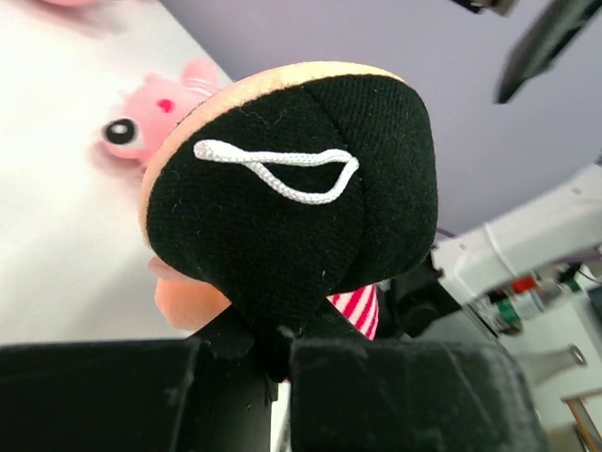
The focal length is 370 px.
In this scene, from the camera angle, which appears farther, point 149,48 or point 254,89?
point 149,48

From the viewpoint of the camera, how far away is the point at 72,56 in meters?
0.384

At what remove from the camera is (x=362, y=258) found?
88 mm

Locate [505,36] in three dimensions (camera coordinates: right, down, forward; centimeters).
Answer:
(29.7, -28.7, 53.6)

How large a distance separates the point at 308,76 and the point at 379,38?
1.896ft

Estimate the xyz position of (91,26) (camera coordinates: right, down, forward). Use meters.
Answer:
(-0.249, -0.240, 0.428)

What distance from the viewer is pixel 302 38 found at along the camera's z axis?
601 mm

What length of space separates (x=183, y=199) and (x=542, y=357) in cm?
104.7

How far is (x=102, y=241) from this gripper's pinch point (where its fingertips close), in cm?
22.7

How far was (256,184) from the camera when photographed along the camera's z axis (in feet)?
0.263

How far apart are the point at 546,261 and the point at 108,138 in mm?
439

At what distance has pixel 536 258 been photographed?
1.215 feet

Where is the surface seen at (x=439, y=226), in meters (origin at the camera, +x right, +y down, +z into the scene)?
(0.271, -0.010, 0.733)

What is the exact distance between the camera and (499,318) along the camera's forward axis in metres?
0.951

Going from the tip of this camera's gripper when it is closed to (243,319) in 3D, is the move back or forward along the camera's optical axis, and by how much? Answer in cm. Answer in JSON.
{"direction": "back", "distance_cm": 6.1}

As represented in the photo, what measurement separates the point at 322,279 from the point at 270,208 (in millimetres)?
20

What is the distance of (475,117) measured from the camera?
609 mm

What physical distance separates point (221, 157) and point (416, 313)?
1.292 feet

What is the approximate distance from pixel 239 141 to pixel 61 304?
25.0cm

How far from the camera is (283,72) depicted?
0.280 feet

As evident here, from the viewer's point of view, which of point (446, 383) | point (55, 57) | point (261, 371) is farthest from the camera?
point (55, 57)

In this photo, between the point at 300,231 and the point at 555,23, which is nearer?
the point at 300,231

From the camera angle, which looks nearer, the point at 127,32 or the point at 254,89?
the point at 254,89

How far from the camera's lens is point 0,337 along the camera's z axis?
8.96 inches

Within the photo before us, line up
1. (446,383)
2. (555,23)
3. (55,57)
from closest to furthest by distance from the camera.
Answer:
(446,383)
(555,23)
(55,57)

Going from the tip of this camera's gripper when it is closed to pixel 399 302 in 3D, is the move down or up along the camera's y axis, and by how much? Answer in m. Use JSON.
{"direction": "down", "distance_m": 0.069}

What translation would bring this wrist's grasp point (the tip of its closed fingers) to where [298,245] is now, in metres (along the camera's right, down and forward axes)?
(0.005, -0.013, -0.068)
